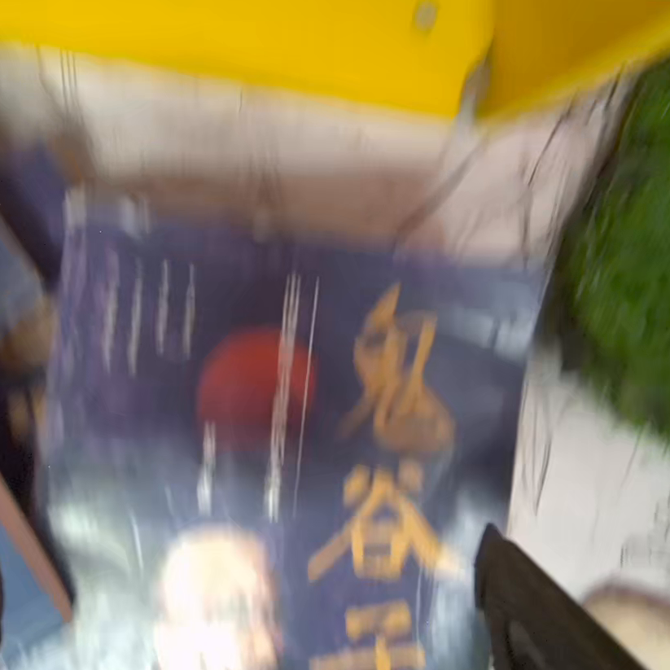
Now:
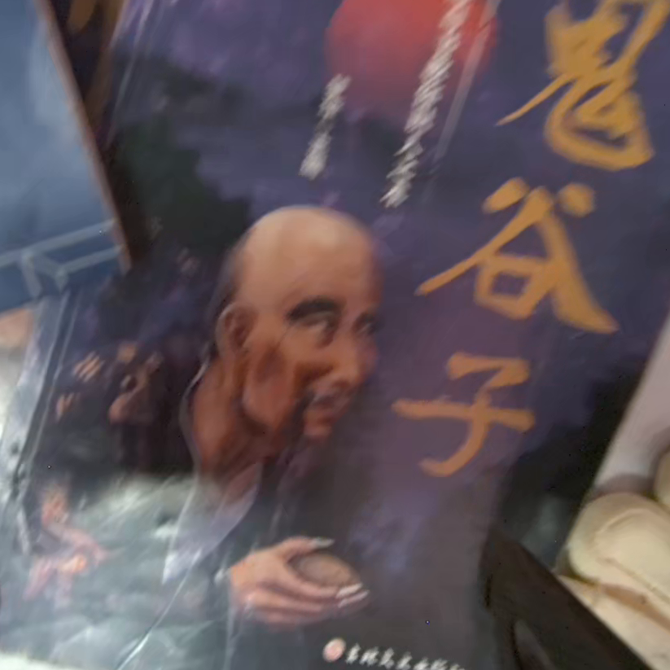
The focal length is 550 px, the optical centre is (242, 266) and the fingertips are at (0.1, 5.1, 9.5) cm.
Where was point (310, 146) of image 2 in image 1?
[200, 489]
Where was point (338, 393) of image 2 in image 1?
out of view
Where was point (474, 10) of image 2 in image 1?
[297, 358]
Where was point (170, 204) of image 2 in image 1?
[102, 558]
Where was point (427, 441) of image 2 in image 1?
out of view
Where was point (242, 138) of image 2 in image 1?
[147, 496]
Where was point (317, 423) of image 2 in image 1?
out of view
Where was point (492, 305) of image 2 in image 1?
[369, 569]
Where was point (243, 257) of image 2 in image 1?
[164, 583]
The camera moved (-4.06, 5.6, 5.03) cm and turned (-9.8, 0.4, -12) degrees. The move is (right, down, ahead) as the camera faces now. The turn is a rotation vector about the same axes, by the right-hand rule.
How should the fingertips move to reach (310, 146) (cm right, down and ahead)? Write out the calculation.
In image 1: (200, 489)
Lens distortion: small, but non-square pixels can throw off triangulation
Depth by eye ~ 13.0 cm
Right of the camera ~ 1.6 cm
Down from the camera ~ -2.6 cm
From the fingertips = (right, down, depth) - fingertips = (1.6, -2.6, 13.0) - (0.1, 5.1, 9.5) = (1.5, -7.7, 3.5) cm
Is that point where the fingertips would close? no
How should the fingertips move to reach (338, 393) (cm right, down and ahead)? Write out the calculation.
In image 1: out of view, so can't triangulate
Depth by eye ~ 13.8 cm
Right of the camera ~ 2.4 cm
Down from the camera ~ 3.0 cm
From the fingertips = (right, down, depth) - fingertips = (2.4, 3.0, 13.8) - (0.1, 5.1, 9.5) = (2.3, -2.1, 4.3) cm
Is that point where the fingertips would close? no
